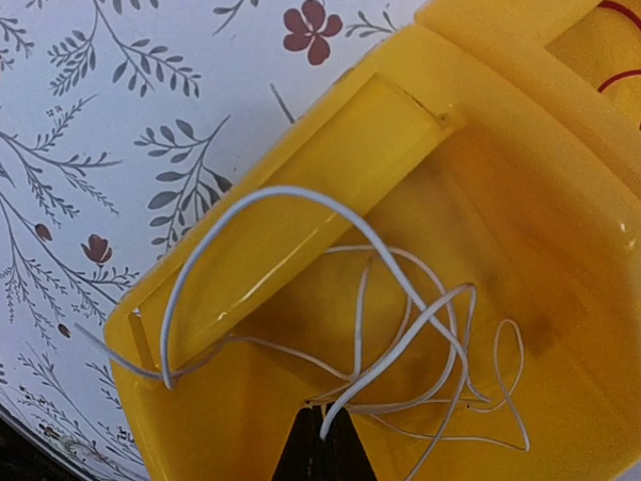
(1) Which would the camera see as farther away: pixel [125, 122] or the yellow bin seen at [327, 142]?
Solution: Pixel [125, 122] is further.
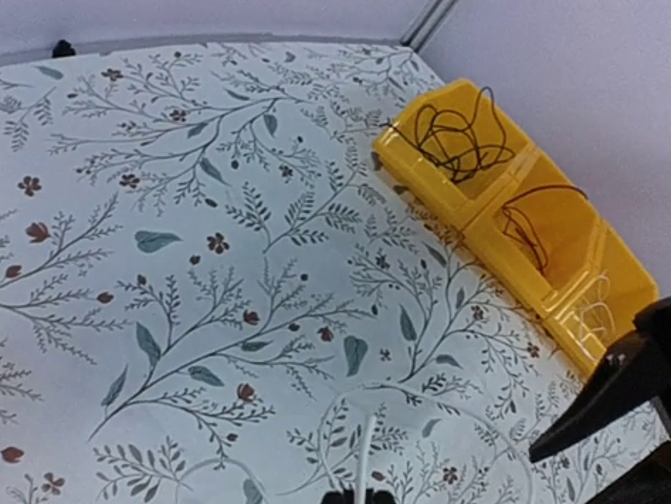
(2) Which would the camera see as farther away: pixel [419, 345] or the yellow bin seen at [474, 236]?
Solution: The yellow bin seen at [474, 236] is further.
